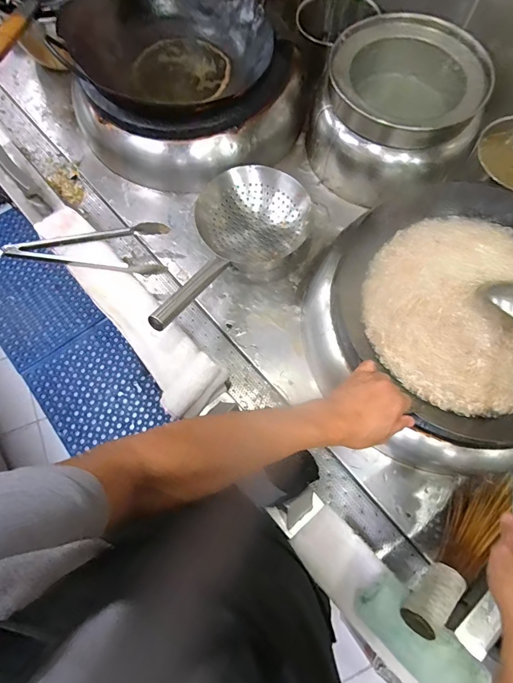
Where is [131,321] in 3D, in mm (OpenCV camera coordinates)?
(-242, -37, 722)

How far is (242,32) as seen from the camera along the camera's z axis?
0.90m

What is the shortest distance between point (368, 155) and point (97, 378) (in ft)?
4.29

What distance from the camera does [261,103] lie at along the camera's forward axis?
0.82m

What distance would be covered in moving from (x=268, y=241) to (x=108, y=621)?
720 mm

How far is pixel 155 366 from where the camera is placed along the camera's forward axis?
2.278ft

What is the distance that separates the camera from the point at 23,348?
1.62m

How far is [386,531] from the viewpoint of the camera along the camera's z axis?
2.118 feet

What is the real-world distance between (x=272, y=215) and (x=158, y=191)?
0.29 meters

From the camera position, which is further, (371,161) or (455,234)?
(371,161)

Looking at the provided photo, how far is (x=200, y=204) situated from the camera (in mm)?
782

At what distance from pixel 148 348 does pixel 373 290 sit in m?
0.42

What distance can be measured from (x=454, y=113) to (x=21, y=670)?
3.271 ft

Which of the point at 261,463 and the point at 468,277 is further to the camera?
the point at 468,277

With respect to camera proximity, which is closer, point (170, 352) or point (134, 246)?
point (170, 352)

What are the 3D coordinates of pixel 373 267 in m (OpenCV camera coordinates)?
(0.209, -0.131, 0.672)

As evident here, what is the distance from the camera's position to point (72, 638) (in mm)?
157

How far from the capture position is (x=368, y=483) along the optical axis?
26.54 inches

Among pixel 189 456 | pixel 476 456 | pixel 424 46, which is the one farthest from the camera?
pixel 424 46

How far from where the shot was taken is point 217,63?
91.9 centimetres

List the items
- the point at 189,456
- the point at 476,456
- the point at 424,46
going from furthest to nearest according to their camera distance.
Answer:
1. the point at 424,46
2. the point at 476,456
3. the point at 189,456

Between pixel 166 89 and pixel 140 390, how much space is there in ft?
3.52

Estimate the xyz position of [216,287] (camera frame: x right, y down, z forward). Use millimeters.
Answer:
(-86, -114, 801)
